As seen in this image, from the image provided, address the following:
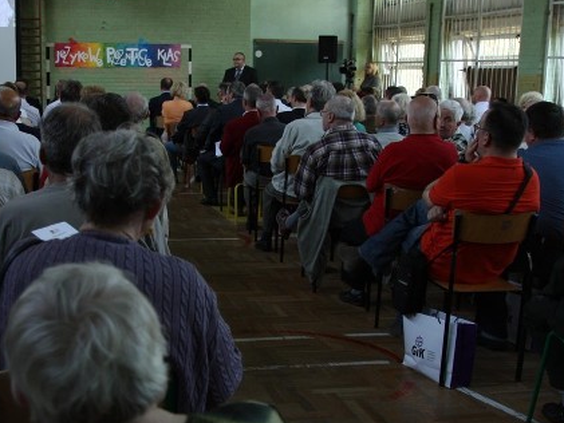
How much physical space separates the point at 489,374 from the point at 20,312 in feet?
11.0

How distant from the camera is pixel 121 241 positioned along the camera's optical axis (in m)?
2.01

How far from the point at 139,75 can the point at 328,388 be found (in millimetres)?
12036

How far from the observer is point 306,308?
5.22 m

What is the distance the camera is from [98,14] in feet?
48.3

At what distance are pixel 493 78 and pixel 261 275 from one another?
7.41 meters

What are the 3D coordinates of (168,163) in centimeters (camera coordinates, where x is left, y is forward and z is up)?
(30, 222, 12)

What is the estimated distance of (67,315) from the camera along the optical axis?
1109 millimetres

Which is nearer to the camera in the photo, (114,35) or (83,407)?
(83,407)

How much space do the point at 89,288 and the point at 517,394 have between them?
3114 mm

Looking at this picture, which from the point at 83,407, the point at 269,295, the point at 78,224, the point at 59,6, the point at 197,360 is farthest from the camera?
the point at 59,6

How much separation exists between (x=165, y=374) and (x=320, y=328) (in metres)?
3.66

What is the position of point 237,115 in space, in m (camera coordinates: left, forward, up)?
(0.46, 8.90, 0.98)

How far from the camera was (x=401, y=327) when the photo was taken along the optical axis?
4737 millimetres

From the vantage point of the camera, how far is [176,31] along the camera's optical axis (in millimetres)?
15194

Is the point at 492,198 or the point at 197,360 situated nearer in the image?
the point at 197,360

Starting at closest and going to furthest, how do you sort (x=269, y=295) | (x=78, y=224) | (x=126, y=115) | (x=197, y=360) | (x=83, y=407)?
(x=83, y=407), (x=197, y=360), (x=78, y=224), (x=126, y=115), (x=269, y=295)

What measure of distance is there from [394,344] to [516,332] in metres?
0.64

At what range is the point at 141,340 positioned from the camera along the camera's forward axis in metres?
1.13

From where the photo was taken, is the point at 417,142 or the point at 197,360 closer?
the point at 197,360

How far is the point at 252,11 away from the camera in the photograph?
626 inches

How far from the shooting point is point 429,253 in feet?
13.7

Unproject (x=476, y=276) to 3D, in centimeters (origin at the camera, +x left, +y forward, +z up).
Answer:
(-93, 418, -32)
